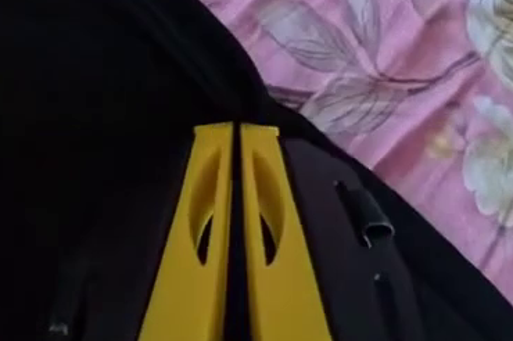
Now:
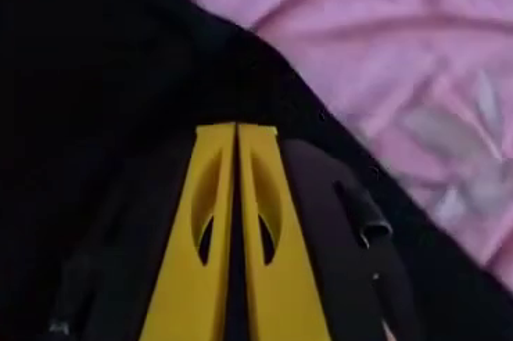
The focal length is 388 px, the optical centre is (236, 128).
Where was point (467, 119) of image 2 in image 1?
[335, 21]
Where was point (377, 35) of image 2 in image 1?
out of view
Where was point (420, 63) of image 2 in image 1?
out of view
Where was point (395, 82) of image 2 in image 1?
out of view
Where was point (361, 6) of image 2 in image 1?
out of view
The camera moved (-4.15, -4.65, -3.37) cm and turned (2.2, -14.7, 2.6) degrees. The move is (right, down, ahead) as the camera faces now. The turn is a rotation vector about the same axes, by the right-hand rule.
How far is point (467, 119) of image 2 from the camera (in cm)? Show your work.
Same point in image 1: (335, 21)
Lens distortion: too large to triangulate
Depth by eye ≈ 20.7 cm
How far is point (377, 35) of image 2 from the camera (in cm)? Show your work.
Same point in image 1: out of view, so can't triangulate
Depth by eye ≈ 21.8 cm
